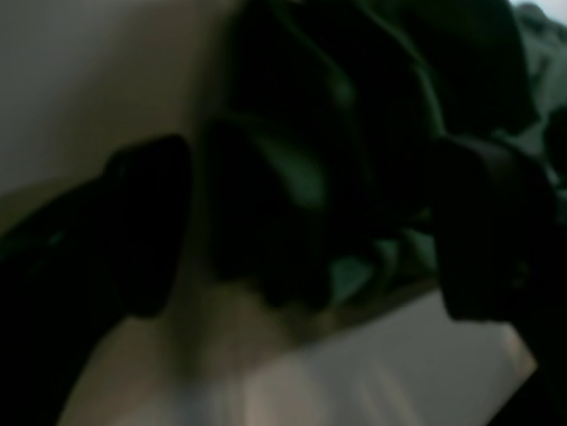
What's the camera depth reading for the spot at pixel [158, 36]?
0.134m
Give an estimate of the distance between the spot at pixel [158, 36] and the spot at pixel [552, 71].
0.306m
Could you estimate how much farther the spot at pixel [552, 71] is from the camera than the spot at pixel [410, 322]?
0.092m
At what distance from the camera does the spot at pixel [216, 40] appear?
0.146m
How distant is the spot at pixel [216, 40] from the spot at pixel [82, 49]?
0.042m
